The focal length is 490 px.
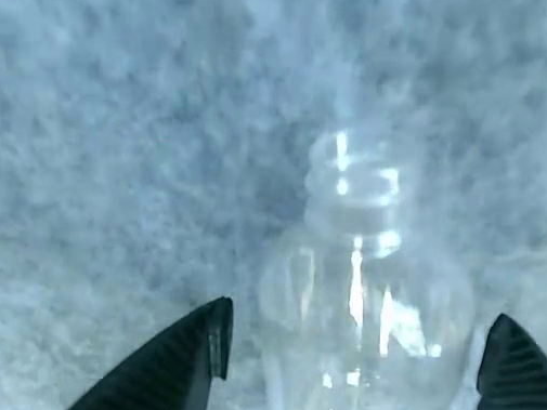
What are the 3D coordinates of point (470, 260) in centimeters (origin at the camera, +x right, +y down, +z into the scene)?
(4.6, 1.3, 11.4)

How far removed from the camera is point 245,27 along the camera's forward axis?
3.58 inches

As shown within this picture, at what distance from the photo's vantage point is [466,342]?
0.392 feet

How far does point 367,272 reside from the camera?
0.112m

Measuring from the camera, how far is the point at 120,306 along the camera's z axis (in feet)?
0.416

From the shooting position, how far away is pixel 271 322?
0.127 m

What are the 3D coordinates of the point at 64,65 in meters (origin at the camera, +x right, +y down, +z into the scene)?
(-0.041, -0.027, 0.096)

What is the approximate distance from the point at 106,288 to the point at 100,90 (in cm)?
5.1

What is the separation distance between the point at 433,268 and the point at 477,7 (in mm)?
56

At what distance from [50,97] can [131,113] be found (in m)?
0.016

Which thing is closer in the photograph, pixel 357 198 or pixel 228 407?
pixel 357 198

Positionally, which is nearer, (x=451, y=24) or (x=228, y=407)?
(x=451, y=24)

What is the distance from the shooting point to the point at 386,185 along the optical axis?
4.15 inches

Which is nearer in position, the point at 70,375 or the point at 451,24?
the point at 451,24

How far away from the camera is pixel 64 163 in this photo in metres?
0.107

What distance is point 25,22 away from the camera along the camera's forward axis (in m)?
0.093

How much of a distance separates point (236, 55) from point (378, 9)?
27mm
